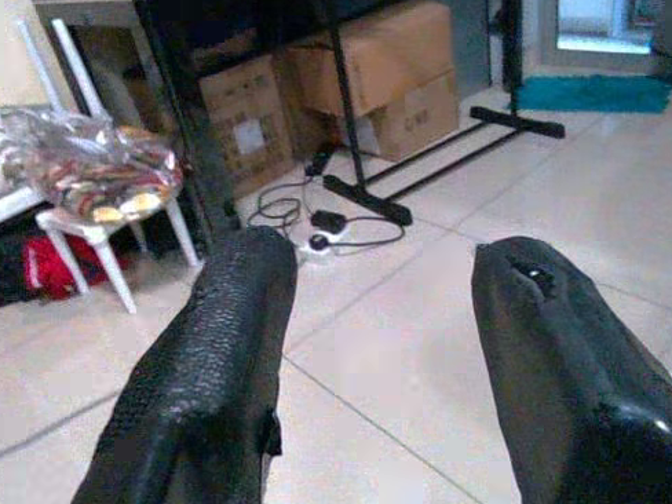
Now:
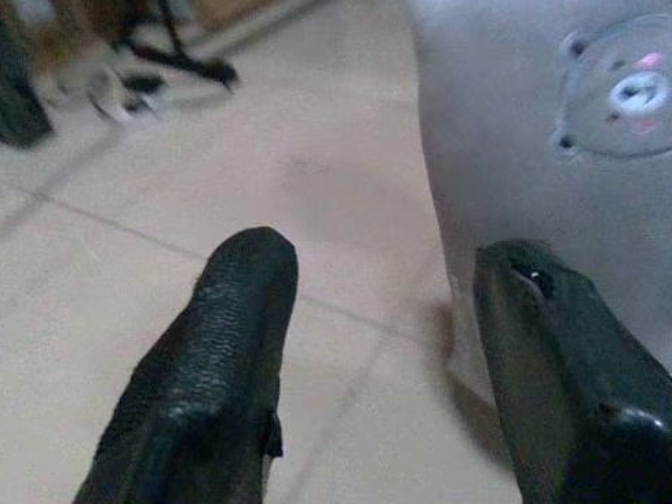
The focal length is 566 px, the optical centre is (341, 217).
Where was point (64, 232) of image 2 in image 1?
hidden
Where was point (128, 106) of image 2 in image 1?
[312, 241]
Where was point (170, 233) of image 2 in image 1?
[333, 379]
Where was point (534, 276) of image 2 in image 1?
on the gripper
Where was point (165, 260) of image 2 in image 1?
[326, 408]
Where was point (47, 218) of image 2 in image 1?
hidden
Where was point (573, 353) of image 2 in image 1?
on the gripper
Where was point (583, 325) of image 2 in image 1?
on the gripper
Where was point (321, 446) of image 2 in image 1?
out of view
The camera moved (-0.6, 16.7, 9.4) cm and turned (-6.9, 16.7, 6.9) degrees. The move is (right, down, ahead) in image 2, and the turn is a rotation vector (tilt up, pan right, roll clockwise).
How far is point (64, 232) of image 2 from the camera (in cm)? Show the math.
Match in image 1: hidden, so can't triangulate
Depth by eye ≈ 98.1 cm
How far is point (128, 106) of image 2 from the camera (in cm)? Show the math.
Match in image 1: (312, 241)
Lens distortion: small
Without the rotation = (312, 241) rotated by (6.9, -16.7, -6.9) degrees = (138, 186)
Disparity in y = 186 − 106 = 80 px
Pixels from centre = 186 − 217 = -31 px
Depth = (focal length × move down − pixels from centre × move ahead) ÷ disparity = (566 × 16.7 − (-31) × 9.4) ÷ 80 = (9452.2 − (-291.4)) ÷ 80 = 9743.6 ÷ 80 = 121.8 cm
